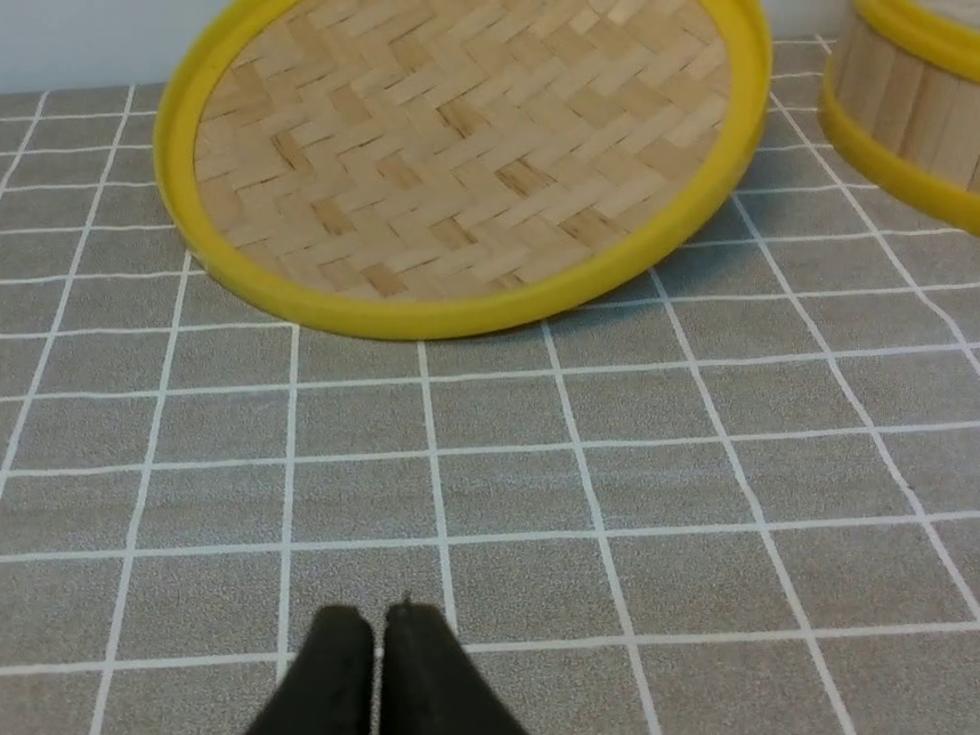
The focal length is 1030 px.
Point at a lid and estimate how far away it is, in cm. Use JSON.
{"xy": [463, 148], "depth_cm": 45.4}
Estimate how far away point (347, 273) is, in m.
0.409
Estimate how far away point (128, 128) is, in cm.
53.5
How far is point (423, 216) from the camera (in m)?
0.429
